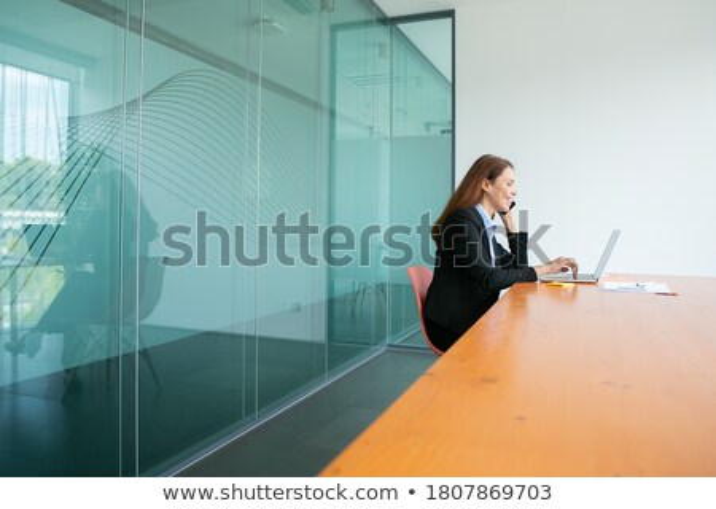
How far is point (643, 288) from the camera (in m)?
2.658
